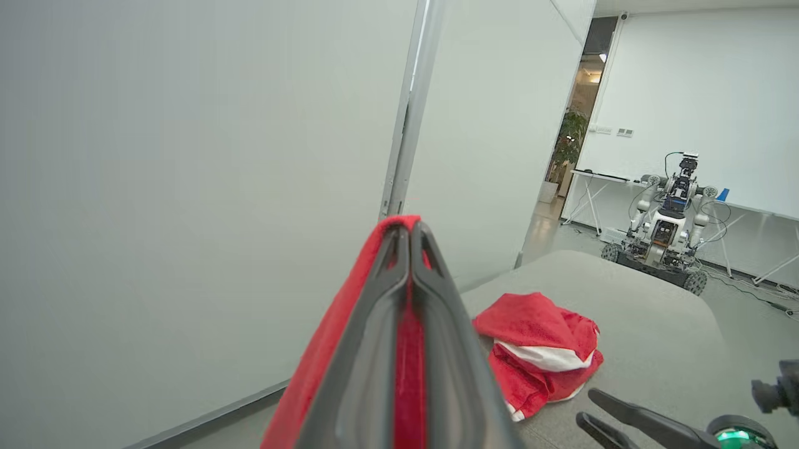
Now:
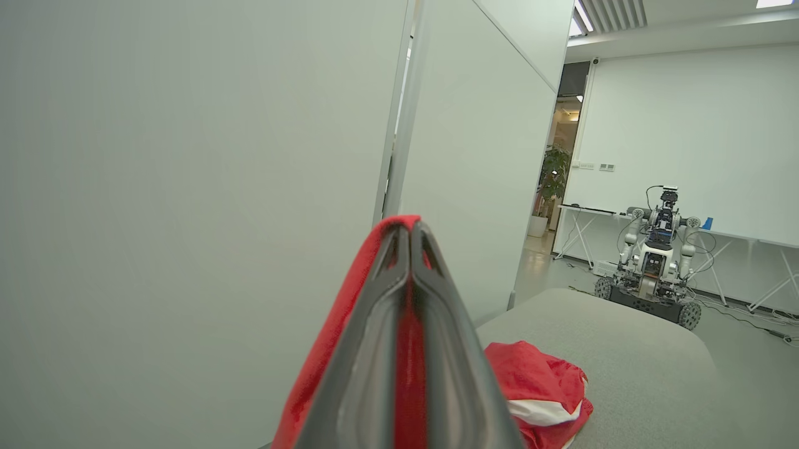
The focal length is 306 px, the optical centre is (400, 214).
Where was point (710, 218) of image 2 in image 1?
[726, 189]
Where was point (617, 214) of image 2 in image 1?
[630, 182]
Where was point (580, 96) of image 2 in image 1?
[604, 55]
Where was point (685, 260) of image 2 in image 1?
[697, 230]
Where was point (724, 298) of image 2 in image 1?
[730, 270]
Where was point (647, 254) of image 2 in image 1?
[658, 222]
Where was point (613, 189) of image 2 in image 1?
[630, 155]
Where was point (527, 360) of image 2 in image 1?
[541, 310]
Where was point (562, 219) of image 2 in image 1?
[574, 184]
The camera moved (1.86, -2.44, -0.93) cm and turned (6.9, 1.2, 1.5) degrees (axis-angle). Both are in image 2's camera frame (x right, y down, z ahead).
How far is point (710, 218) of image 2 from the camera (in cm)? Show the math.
Same point in image 1: (726, 189)
Lens distortion: too large to triangulate
Depth: about 275.3 cm
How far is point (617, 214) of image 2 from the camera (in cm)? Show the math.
Same point in image 1: (630, 182)
Lens distortion: small
Without the rotation = (630, 182) rotated by (-6.9, -1.2, -1.5) degrees = (618, 213)
Shift in x = 618 - 617 = 1 px, too small to triangulate
Depth: about 325.2 cm
